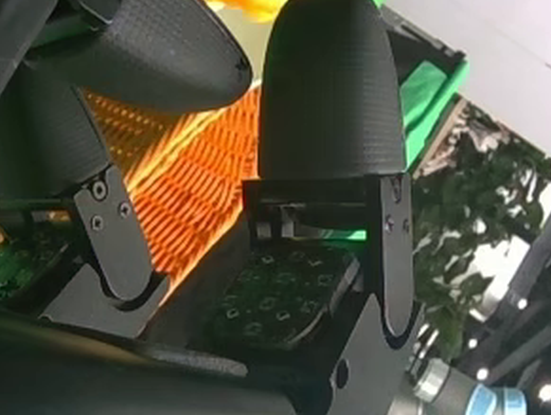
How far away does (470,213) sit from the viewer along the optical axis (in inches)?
169.93

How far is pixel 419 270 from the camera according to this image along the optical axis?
4349 millimetres

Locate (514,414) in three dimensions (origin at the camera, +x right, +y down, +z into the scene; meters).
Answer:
(0.421, 0.365, 1.268)

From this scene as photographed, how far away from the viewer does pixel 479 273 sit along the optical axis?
4448mm

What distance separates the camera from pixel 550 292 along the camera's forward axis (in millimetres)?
5600

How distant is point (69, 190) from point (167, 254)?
40.3cm

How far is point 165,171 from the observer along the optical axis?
0.545 metres

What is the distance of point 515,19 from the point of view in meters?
2.373

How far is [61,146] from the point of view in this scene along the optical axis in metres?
0.125

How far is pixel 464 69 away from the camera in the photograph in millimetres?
1265

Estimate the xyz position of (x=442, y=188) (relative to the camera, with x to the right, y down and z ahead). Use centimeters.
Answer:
(95.4, -10.8, 416.5)

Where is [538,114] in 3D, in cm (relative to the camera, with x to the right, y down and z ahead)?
(93.0, -32.8, 255.2)

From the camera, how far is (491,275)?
176.41 inches
